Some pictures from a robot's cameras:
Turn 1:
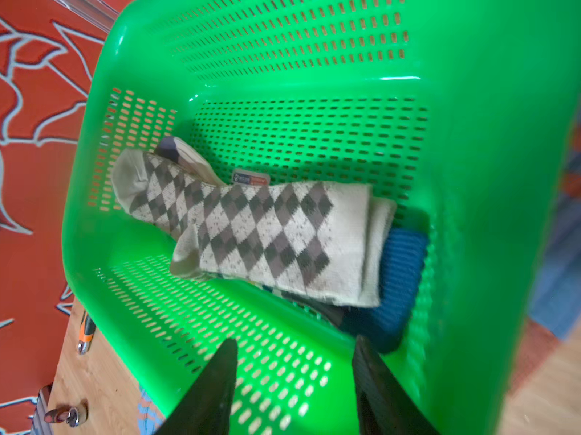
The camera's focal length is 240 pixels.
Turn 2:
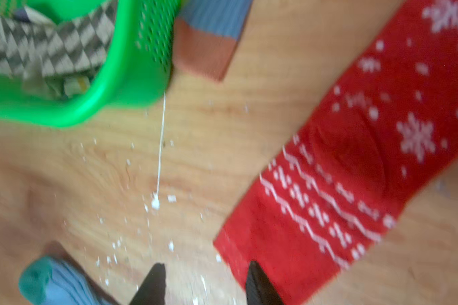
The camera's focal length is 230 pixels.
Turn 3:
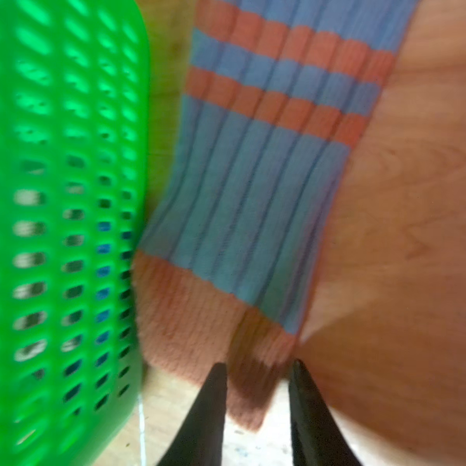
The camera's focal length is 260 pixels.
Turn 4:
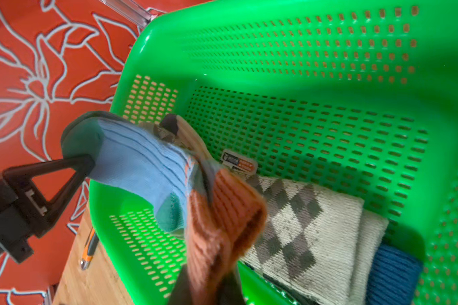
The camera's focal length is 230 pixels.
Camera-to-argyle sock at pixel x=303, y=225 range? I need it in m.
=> About 0.186 m
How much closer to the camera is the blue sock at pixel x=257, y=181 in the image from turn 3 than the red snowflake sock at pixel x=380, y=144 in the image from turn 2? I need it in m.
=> 0.050 m
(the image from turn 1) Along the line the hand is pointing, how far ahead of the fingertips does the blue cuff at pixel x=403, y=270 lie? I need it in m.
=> About 0.058 m
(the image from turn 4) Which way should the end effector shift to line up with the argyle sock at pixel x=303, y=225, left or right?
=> Right
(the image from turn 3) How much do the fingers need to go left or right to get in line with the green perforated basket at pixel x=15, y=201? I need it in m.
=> Left: 0.065 m
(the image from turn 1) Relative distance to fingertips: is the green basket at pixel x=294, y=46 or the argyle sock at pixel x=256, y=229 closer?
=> The argyle sock
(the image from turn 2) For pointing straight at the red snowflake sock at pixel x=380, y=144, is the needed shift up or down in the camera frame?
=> Up
